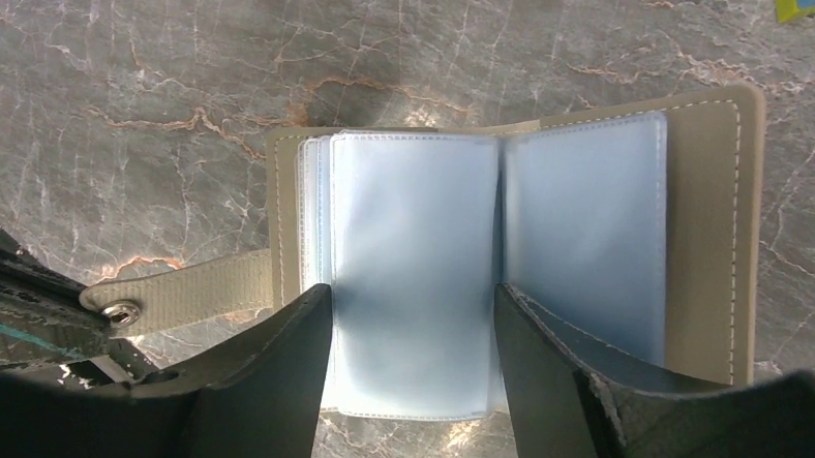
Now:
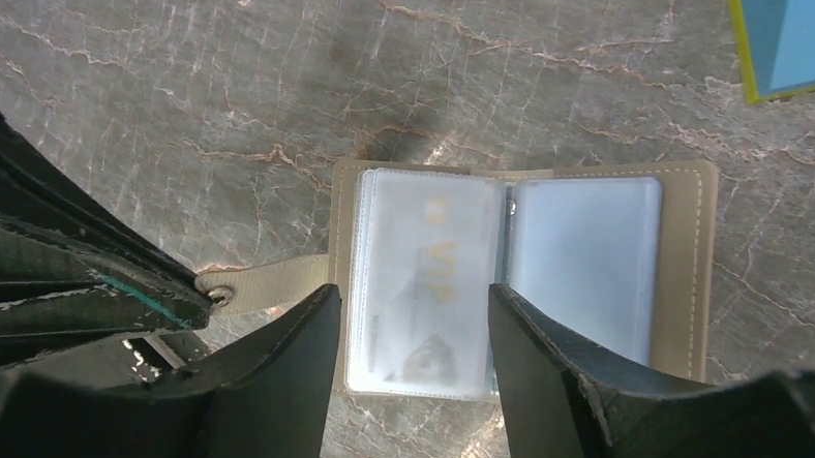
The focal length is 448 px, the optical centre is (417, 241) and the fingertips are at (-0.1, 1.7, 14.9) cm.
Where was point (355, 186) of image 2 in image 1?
[294, 161]
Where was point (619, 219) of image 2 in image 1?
[624, 175]
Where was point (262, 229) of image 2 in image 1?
[190, 212]
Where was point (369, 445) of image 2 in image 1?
[332, 457]
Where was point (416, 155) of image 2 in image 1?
[365, 112]
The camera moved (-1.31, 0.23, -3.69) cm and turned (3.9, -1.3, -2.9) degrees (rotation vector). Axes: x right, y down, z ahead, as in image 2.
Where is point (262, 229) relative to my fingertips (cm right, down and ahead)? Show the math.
Match in image 1: (190, 212)
Lens distortion: small
Corrected for the turn = (190, 212) rotated by (-3.9, 1.3, 2.9) degrees = (204, 232)
Shift in x = 204 - 262 = -58 px
Pixels from centre = 204 - 417 = -213 px
Depth = (focal length * move right - pixels from centre * move ahead) / shift = (448 * (-1.31) - (-213) * (-3.69)) / (-58) = (-586.88 - 785.97) / (-58) = -1372.85 / (-58) = 23.7 cm
Right of the camera = (x - centre x) * depth / focal length = (262 - 417) * 23.7 / 448 = -8.2 cm
Down from the camera = (y - centre y) * depth / focal length = (229 - 241) * 23.7 / 448 = -0.6 cm
Offset = (right, down, depth) - fingertips = (-8.2, -0.6, 23.7) - (-0.1, 1.7, 14.9) = (-8.1, -2.3, 8.8) cm
Between the fingers? no
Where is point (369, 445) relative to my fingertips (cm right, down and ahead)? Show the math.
Match in image 1: (332, 457)
Lens distortion: small
Corrected for the turn = (332, 457) rotated by (-3.9, 1.3, 2.9) degrees = (328, 490)
Shift in y = 490 - 445 = 45 px
Pixels from centre = 490 - 241 = 249 px
Depth = (focal length * move down - pixels from centre * move ahead) / shift = (448 * 0.23 - 249 * (-3.69)) / 45 = (103.04 - (-918.81)) / 45 = 1021.85 / 45 = 22.7 cm
Right of the camera = (x - centre x) * depth / focal length = (369 - 417) * 22.7 / 448 = -2.4 cm
Down from the camera = (y - centre y) * depth / focal length = (445 - 241) * 22.7 / 448 = 10.3 cm
Offset = (right, down, depth) - fingertips = (-2.4, 10.3, 22.7) - (-0.1, 1.7, 14.9) = (-2.3, 8.6, 7.8) cm
Between the fingers? no
